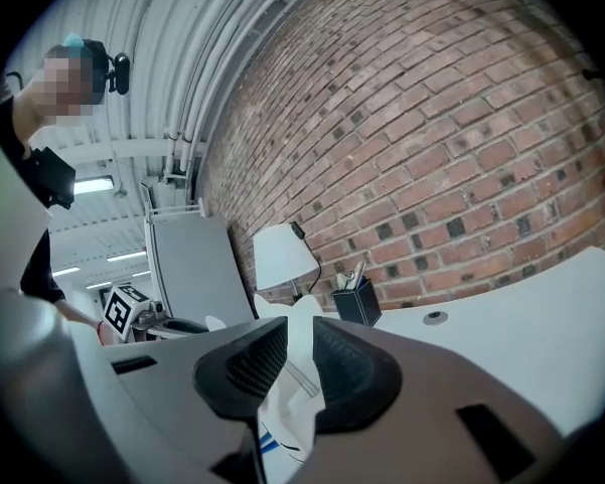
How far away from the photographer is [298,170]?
589 millimetres

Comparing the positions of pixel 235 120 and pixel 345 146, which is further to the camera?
pixel 235 120

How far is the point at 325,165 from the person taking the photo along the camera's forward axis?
1.646ft

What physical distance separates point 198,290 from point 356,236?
931mm

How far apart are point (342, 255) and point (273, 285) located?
25.9cm

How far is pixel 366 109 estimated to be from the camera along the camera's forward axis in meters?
0.359

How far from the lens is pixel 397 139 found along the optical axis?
0.331 m

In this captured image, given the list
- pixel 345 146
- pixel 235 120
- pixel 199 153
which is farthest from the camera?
pixel 199 153

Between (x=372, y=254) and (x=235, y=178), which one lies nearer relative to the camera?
(x=372, y=254)

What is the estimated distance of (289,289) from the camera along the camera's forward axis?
754mm

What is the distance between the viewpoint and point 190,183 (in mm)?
1822

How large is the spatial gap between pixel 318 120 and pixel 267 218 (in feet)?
1.702

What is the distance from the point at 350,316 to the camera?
0.382 meters

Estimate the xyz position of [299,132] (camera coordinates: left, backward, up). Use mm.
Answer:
(11, -548, 452)

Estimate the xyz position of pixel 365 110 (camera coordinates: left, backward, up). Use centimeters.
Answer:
(-19.6, -36.2, 40.5)

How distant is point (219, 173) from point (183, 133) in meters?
0.681

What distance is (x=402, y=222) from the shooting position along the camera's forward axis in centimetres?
37.0

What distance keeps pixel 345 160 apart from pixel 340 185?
3.28 inches

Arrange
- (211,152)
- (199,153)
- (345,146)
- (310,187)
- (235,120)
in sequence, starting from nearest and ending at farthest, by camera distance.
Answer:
(345,146)
(310,187)
(235,120)
(211,152)
(199,153)

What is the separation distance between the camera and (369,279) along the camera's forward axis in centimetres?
41.1

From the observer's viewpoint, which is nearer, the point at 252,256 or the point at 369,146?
the point at 369,146

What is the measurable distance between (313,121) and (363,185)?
1.088 feet

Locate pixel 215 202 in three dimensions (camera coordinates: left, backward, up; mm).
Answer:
(864, -1371, 396)
